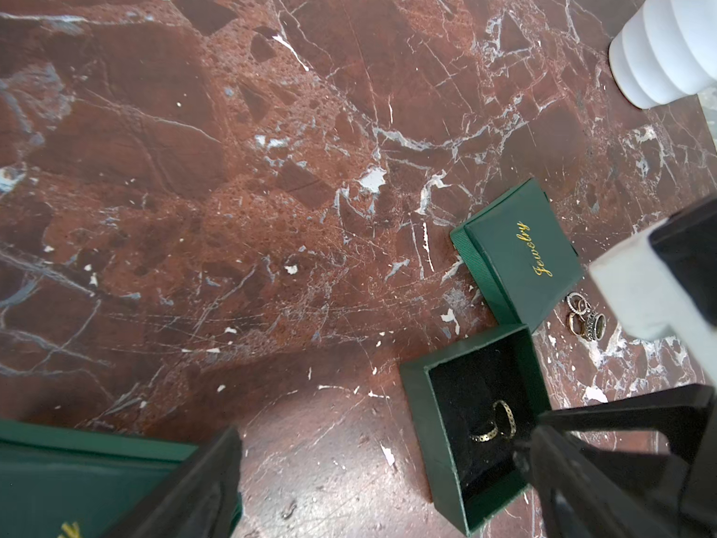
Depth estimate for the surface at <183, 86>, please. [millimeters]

180

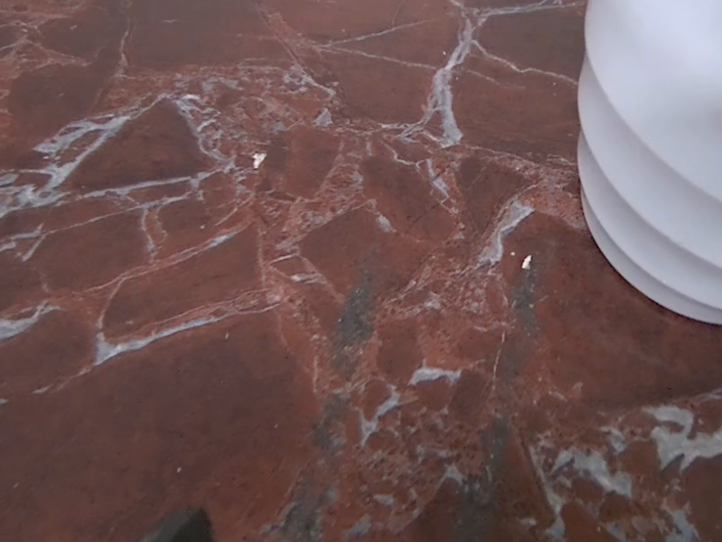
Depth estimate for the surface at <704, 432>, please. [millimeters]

166

